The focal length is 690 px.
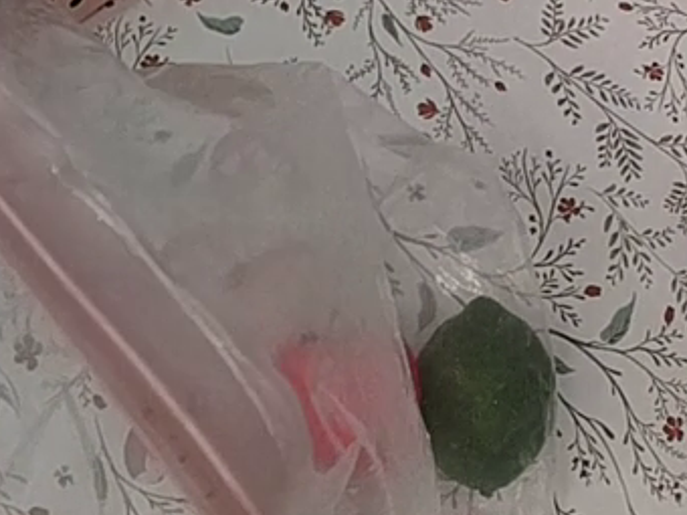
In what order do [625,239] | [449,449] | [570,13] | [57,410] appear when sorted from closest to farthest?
[449,449], [57,410], [625,239], [570,13]

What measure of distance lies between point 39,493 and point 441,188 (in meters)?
0.271

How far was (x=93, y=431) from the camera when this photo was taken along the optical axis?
0.338m

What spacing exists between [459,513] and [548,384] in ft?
0.281

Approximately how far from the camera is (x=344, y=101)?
37.1 cm

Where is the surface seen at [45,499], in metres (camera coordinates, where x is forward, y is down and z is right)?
(0.329, 0.133, -0.155)

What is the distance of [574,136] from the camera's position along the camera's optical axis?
38.0 centimetres

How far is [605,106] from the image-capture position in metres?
0.386

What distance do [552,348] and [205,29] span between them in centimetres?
26.6

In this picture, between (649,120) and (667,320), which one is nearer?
(667,320)

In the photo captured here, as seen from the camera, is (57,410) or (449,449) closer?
(449,449)

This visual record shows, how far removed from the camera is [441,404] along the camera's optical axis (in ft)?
0.980

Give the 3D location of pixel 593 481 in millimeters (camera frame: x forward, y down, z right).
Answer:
(342, 121, 135)

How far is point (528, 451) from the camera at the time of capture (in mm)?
297

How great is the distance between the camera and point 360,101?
14.74 inches

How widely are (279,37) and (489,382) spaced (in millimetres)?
226

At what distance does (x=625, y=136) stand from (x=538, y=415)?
0.183 meters

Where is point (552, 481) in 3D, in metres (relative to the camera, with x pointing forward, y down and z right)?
(0.341, 0.118, 0.111)

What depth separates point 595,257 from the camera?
0.366m

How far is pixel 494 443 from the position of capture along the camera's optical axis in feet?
0.946

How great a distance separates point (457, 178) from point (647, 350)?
14.4cm

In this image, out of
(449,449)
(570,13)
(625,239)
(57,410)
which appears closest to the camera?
(449,449)

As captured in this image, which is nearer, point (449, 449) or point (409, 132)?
point (449, 449)
